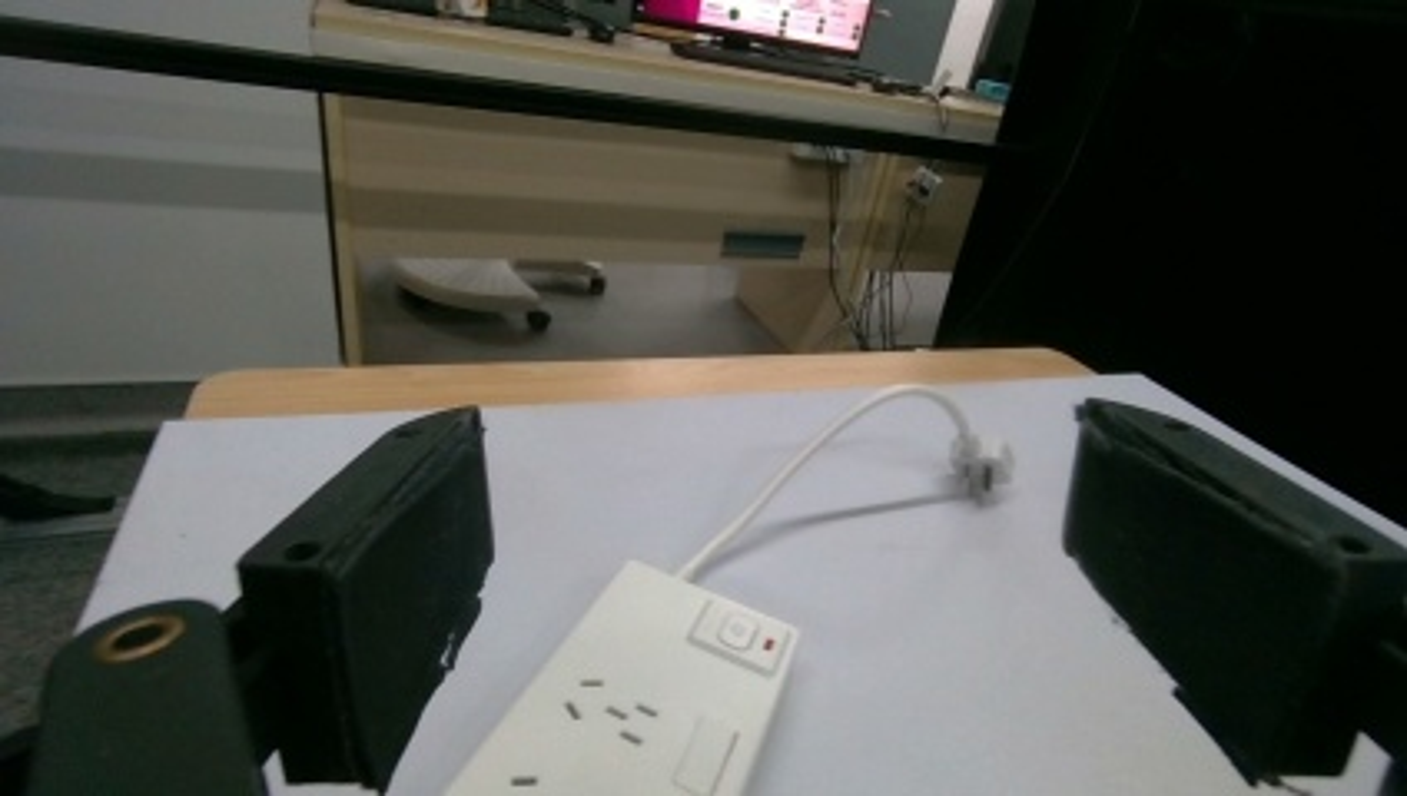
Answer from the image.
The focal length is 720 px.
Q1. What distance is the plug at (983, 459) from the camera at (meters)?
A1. 0.452 meters

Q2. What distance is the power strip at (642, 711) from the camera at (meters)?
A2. 0.262 meters

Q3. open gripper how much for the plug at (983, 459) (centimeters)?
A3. 3.5 centimeters

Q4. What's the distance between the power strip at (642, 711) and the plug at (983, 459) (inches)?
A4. 11.2 inches

